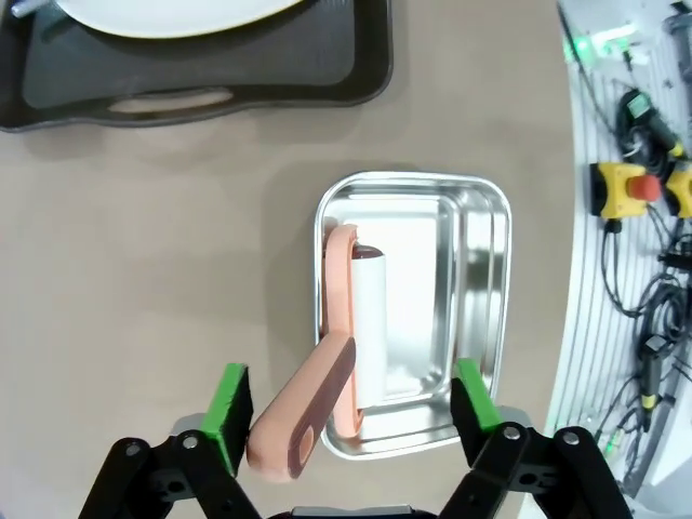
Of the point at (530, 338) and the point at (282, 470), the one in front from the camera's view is the point at (282, 470).
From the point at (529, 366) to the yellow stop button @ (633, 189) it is 0.314m.
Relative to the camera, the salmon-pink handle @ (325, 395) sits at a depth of 0.163m.
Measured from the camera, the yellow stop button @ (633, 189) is 0.430m away.
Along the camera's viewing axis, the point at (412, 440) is 0.254m out.
